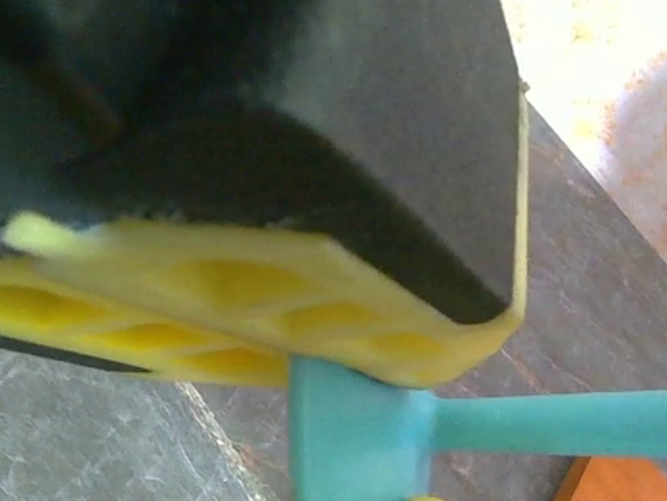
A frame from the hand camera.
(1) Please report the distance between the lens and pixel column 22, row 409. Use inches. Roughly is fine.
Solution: I'd estimate 10 inches.
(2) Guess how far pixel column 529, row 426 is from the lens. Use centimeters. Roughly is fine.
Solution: It's 9 centimeters away.
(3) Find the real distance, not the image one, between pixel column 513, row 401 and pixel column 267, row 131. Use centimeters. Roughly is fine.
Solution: Just about 7 centimeters.
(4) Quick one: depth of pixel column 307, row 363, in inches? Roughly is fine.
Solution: Looks like 3 inches.
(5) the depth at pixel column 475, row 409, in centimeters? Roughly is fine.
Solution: About 10 centimeters from the camera.
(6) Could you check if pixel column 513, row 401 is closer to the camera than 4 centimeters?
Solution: No
